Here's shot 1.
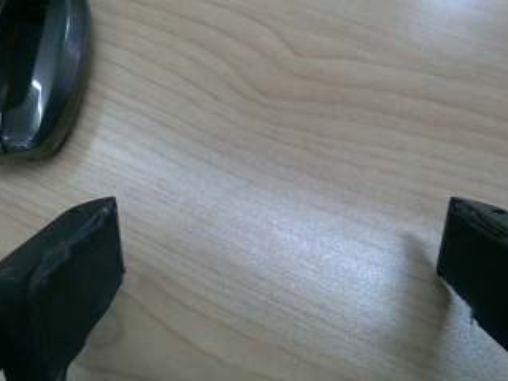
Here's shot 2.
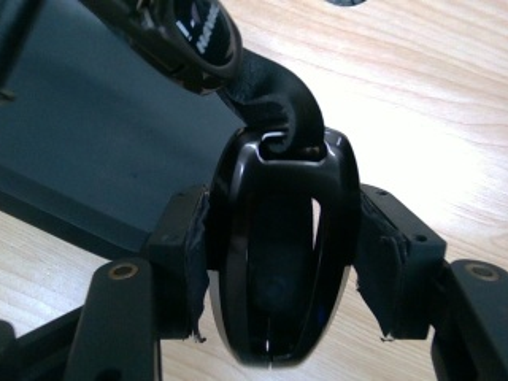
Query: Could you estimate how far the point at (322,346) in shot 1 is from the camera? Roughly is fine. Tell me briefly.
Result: Estimated at 0.10 m.
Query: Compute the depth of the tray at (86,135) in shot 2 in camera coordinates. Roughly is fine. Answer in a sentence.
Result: It's about 0.24 m away.
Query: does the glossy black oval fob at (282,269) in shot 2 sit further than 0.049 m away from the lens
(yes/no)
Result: yes
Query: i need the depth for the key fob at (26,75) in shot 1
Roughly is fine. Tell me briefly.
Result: 0.12 m.
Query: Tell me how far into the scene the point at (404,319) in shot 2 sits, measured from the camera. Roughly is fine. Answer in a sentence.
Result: I'd say 0.08 m.
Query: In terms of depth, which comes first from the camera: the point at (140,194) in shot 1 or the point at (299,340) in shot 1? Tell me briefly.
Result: Should be the point at (299,340) in shot 1.
